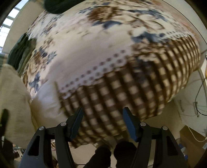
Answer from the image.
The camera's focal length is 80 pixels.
Measured from the camera, point (144, 63) is 18.9 centimeters away.
The distance from the camera to point (148, 65) is 18.5 centimeters.
Point (95, 70) sits 22.7 centimeters from the camera.
From the look of it, point (61, 110) is 24.7 centimeters from the camera.
The camera is separated from point (164, 81) by 17.2 centimeters.
Point (154, 33) lies at roughly 18.0 centimeters from the camera.
